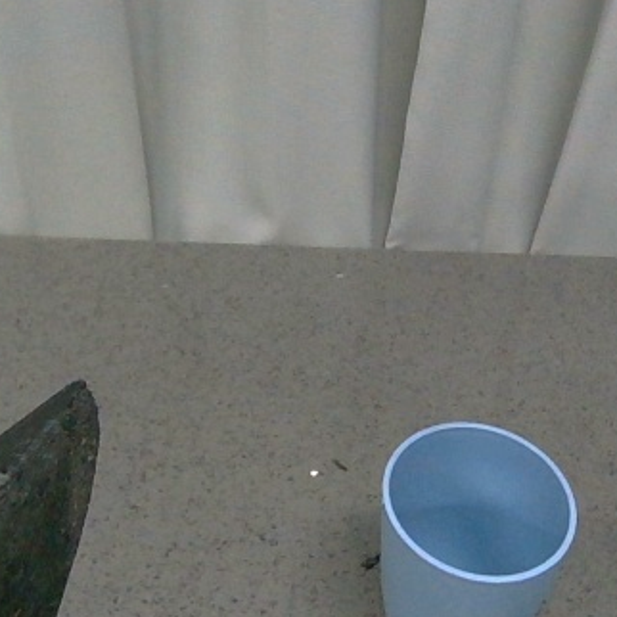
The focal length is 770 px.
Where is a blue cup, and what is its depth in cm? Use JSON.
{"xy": [474, 556], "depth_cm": 37.6}
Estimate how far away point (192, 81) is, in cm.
59.2
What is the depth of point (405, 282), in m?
0.620
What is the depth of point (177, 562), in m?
0.395
